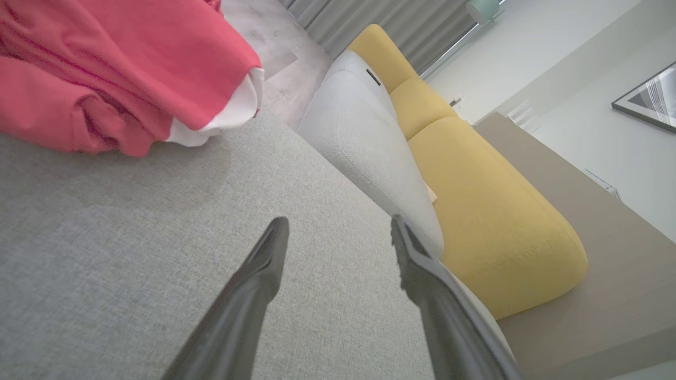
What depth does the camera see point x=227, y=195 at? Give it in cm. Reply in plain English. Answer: The camera sees point x=227, y=195 at a depth of 22.7 centimeters.
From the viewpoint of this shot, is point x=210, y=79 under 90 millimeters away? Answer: no
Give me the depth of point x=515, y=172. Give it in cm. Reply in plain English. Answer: From the viewpoint of this photo, point x=515, y=172 is 101.3 centimeters away.
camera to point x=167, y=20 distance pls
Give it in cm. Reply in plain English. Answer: The distance between the lens and point x=167, y=20 is 15.8 centimeters.
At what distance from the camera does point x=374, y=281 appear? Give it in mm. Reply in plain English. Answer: The z-distance from the camera to point x=374, y=281 is 315 millimeters.
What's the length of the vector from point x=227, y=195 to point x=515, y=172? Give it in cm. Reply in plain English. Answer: A string stretched from point x=227, y=195 to point x=515, y=172 would measure 113.0 centimeters.
